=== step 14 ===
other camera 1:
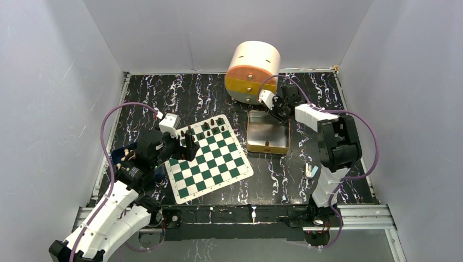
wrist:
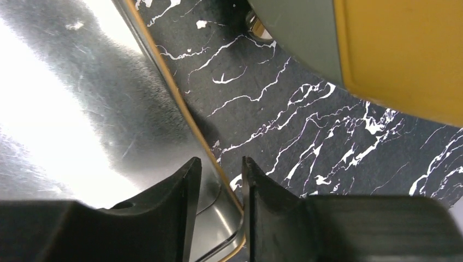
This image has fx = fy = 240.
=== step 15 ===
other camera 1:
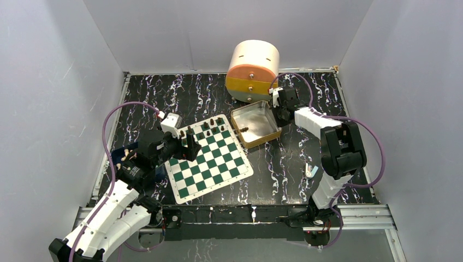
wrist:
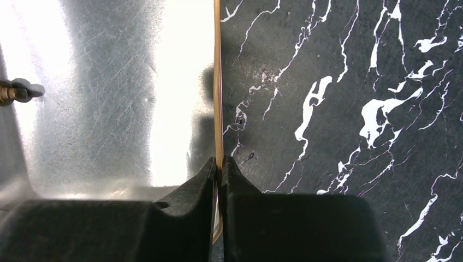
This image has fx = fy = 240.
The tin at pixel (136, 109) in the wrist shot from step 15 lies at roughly 0.17 m from the camera.
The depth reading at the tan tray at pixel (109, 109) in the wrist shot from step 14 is 0.14 m.
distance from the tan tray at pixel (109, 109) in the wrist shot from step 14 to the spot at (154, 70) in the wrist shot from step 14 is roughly 0.03 m
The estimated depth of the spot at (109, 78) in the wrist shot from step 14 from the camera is 0.13 m.
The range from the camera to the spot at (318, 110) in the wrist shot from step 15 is 0.18 m.
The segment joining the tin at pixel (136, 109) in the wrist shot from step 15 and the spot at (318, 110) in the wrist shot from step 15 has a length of 0.13 m.
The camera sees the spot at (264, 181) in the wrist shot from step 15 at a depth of 0.19 m.
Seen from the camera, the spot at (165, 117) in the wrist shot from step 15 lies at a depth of 0.17 m.
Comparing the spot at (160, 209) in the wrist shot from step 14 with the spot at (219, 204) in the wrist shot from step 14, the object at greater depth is the spot at (219, 204) in the wrist shot from step 14.
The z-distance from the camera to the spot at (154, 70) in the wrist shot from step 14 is 0.14 m.
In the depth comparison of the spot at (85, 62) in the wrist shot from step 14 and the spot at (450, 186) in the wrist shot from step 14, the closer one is the spot at (85, 62) in the wrist shot from step 14.
